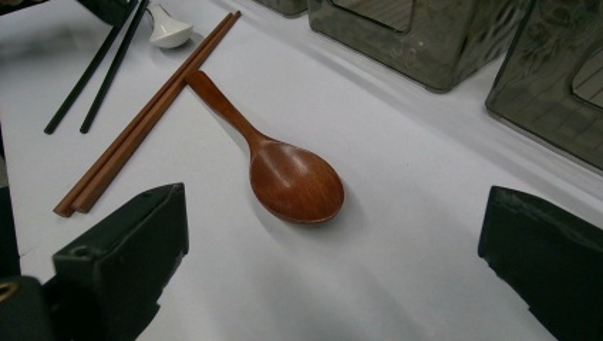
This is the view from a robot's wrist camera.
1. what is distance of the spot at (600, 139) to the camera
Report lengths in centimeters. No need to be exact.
15 cm.
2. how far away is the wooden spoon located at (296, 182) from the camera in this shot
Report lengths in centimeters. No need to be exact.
16 cm.
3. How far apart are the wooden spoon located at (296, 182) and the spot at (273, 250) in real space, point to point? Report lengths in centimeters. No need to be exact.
4 cm.
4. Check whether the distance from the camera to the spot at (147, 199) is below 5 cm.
No.
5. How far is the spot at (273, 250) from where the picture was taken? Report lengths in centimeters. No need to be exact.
15 cm.
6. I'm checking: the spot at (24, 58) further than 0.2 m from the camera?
Yes.
